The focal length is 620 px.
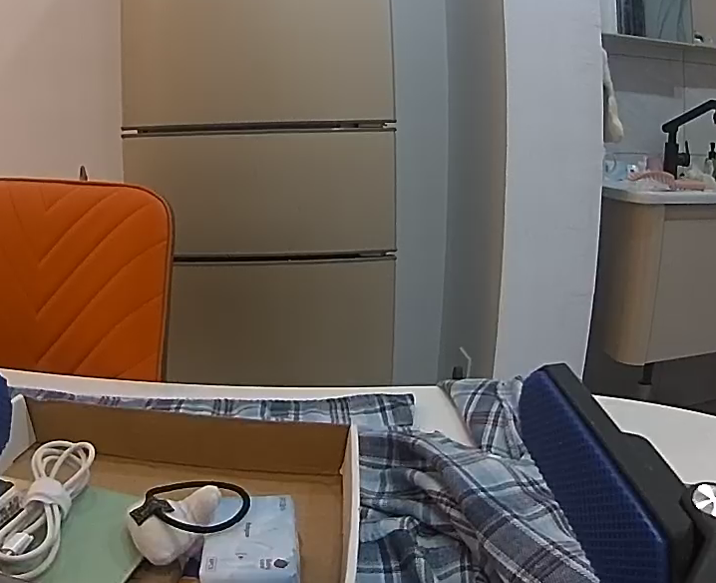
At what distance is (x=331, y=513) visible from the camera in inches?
14.25

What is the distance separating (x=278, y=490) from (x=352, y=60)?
2.901ft

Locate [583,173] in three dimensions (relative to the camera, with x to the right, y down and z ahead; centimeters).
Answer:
(49.8, -23.9, 125.7)

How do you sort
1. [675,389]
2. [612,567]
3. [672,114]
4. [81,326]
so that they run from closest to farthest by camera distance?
[612,567]
[81,326]
[672,114]
[675,389]

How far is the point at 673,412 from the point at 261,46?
2.986 ft

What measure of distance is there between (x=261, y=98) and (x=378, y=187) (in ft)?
0.90

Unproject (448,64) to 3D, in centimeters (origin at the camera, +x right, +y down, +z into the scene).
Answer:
(25.9, -60.7, 158.1)

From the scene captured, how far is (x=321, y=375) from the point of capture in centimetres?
121.9

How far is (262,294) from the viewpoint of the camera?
1163mm

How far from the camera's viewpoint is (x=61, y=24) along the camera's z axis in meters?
1.42

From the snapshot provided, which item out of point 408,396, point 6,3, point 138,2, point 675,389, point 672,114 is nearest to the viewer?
point 408,396

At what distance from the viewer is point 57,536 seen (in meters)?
0.26

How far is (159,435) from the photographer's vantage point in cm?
39.8

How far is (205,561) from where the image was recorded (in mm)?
249

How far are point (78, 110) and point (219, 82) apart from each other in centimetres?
68.2

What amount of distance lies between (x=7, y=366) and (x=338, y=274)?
662 millimetres

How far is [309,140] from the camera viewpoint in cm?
109.9

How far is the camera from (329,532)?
34.4 cm

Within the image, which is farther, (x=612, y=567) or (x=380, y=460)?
(x=380, y=460)

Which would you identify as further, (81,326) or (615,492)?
(81,326)

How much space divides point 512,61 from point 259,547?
45.23 inches

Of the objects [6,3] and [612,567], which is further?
[6,3]

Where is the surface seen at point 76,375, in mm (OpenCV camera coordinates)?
(-290, 97, 593)
